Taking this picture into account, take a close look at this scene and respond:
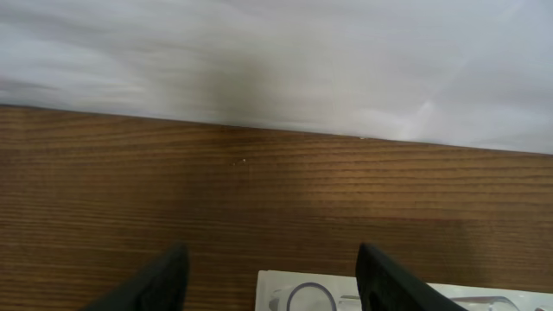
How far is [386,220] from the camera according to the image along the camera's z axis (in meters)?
0.237

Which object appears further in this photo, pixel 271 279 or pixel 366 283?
pixel 271 279

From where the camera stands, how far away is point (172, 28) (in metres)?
0.185

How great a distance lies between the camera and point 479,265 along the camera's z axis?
0.227 m

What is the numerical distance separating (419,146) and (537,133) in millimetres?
105

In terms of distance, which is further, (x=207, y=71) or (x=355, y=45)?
(x=207, y=71)

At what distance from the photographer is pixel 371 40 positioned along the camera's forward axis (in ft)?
0.605

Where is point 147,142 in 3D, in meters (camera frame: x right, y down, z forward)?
(-0.117, -0.013, 0.262)

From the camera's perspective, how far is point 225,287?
0.682 feet

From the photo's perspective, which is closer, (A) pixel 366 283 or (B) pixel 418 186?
(A) pixel 366 283

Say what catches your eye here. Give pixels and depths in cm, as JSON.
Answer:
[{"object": "rack", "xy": [337, 289], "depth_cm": 20.7}]

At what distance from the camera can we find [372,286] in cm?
8.1

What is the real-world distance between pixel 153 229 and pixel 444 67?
0.835 ft

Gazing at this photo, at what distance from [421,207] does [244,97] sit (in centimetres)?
18.1

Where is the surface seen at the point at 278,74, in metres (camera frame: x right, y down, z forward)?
(0.006, -0.063, 0.215)

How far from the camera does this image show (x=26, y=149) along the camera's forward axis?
0.253 m

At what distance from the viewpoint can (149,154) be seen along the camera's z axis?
25.7 cm
